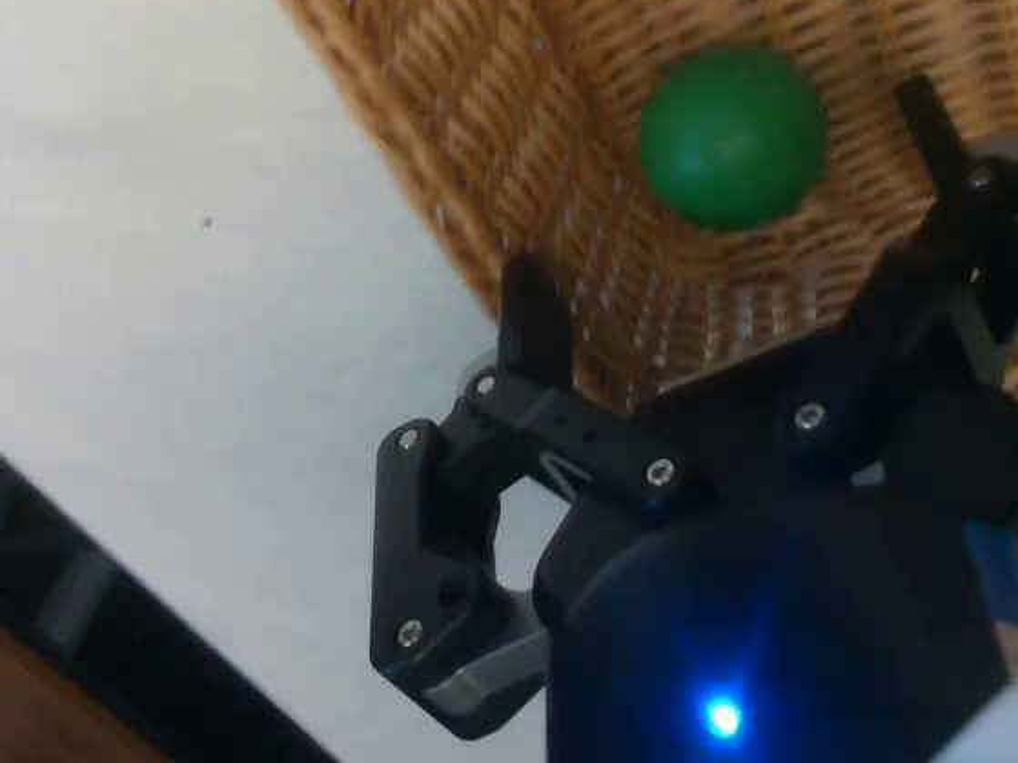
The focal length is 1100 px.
[request] For a two-finger grasp, how wide is the ball, in centimeters?
[reply] 4.4 cm
[request] Work out how far the ball is from the camera's viewpoint. Answer in centimeters.
[reply] 24.9 cm
